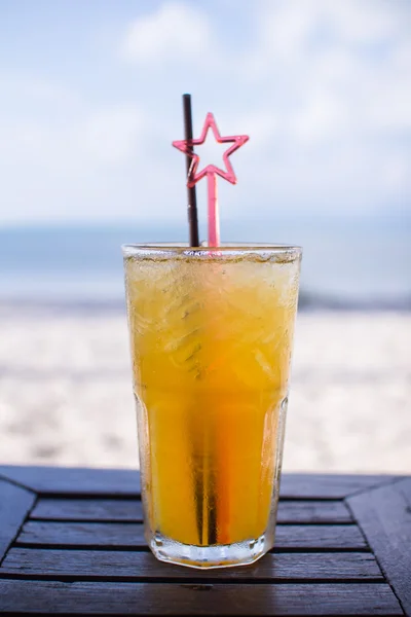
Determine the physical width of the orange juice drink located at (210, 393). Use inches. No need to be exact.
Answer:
I'd say 3 in.
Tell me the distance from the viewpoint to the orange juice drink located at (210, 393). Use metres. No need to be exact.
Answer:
Close to 0.49 m.
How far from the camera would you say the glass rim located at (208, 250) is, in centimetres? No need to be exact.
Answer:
48 cm from the camera.
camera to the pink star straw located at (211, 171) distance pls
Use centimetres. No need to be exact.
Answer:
The pink star straw located at (211, 171) sits about 50 cm away.
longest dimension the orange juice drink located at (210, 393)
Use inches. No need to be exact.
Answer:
Around 6 in, longest side.
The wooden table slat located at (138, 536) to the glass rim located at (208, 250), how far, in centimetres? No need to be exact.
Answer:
Close to 16 cm.
